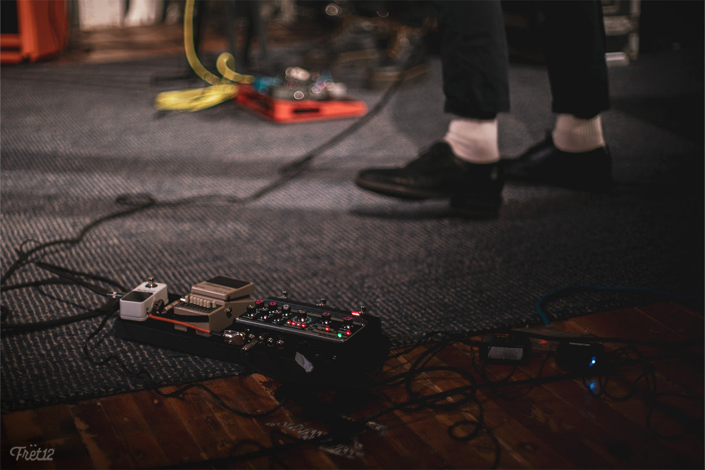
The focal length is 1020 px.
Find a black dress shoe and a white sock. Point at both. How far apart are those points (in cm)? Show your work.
Black dress shoe: pixel (441, 181), depth ≈ 195.9 cm
White sock: pixel (577, 133), depth ≈ 202.4 cm
Gap in the image plane ≈ 29.3 cm
Depth gap = 202.4 − 195.9 = 6.5 cm
Straight-line distance = √(gap in the image plane² + depth gap²) = √(29.3² + 6.5²) = 30.0 cm
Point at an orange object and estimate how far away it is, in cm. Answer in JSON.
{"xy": [298, 107], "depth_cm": 274.2}
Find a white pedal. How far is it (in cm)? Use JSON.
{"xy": [142, 300], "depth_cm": 152.4}
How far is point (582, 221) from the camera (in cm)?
198.2
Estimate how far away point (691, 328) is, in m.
1.582
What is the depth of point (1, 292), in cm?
168.2
